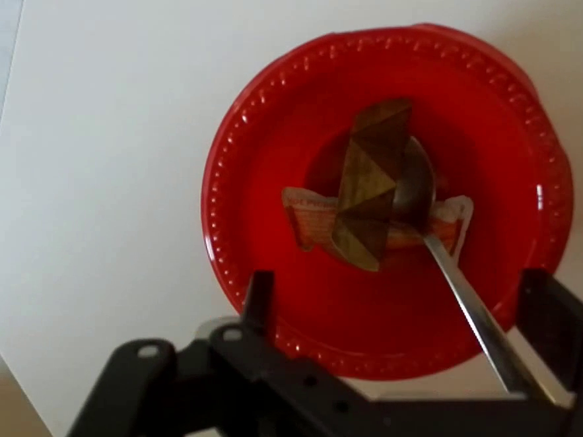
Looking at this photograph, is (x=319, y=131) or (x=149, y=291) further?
(x=149, y=291)

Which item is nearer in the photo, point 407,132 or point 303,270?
point 407,132

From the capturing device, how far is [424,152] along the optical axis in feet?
0.743

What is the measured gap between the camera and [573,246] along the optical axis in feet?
0.789

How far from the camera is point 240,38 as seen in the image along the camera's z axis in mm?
238

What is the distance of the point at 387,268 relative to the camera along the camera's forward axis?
24.0cm

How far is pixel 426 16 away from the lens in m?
0.225

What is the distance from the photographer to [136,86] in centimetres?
25.0

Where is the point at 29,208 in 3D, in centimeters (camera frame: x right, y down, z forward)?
(-14.4, -0.5, 27.3)

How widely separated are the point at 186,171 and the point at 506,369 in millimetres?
178

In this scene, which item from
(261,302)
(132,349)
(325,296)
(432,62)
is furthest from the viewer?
(325,296)

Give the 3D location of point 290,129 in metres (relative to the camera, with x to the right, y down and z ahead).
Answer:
(0.000, -0.040, 0.217)

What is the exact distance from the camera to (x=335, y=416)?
82mm

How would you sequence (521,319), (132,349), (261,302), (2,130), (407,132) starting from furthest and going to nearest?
(2,130) > (407,132) > (521,319) > (261,302) > (132,349)

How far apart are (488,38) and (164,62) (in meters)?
0.156

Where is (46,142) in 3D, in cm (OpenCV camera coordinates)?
(-13.0, -4.0, 26.2)

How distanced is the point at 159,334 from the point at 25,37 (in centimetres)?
17.1

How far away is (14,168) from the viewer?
0.268 m

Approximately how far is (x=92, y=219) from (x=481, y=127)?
20.4 cm

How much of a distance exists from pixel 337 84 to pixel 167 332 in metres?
0.171

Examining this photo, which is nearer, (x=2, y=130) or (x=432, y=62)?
(x=432, y=62)

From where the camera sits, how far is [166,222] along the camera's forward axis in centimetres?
26.5
